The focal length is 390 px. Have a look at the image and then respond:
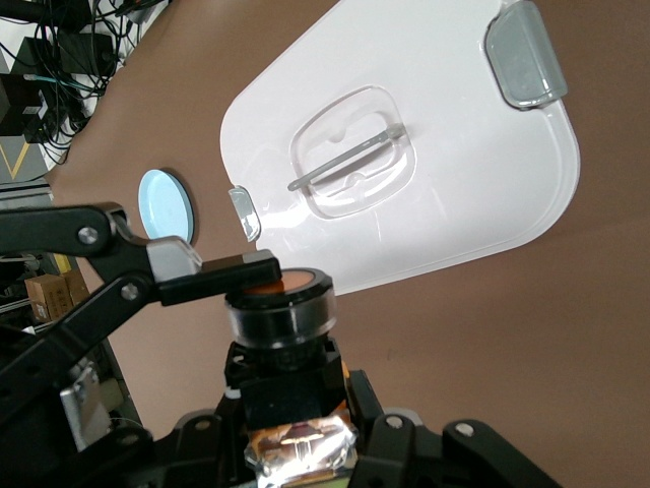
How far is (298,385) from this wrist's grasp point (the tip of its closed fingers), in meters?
0.05

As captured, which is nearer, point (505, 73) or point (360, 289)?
point (505, 73)

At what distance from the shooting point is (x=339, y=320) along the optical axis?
2.008ft

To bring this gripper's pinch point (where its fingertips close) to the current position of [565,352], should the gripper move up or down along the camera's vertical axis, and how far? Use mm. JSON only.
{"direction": "down", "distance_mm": 56}

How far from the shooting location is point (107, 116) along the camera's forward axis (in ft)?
2.95

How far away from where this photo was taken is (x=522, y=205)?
0.28 metres

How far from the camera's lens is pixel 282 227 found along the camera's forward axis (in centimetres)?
42.4

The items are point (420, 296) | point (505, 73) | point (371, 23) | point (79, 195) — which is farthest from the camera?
point (79, 195)

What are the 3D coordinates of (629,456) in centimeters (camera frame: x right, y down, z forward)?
(31.4, 22.0, 40.7)

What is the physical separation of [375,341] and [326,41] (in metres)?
0.40

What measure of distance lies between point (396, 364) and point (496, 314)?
0.557 ft

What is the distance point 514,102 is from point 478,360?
333mm

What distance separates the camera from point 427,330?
520 mm

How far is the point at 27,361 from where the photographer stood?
0.13 m

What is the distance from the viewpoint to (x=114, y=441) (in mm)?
106

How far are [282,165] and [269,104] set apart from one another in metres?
0.06

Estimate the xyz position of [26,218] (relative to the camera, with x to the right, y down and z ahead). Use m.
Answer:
(-0.100, -0.009, 0.130)

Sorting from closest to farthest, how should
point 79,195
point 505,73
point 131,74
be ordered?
point 505,73, point 131,74, point 79,195

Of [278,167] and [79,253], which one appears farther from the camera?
[278,167]

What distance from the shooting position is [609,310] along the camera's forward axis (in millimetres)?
389

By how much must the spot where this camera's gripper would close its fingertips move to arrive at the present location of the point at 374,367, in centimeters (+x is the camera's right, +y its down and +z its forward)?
(8.2, 12.4, 42.8)

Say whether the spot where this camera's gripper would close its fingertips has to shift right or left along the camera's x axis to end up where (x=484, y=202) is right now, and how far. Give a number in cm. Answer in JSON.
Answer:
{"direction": "right", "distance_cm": 12.8}

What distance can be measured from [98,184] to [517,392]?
1.04m

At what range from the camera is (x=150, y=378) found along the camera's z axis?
110.6 centimetres

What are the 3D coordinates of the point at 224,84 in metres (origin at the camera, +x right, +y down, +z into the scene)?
(-0.168, -0.264, 0.642)

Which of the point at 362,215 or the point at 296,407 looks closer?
the point at 296,407

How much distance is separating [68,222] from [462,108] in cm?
25.6
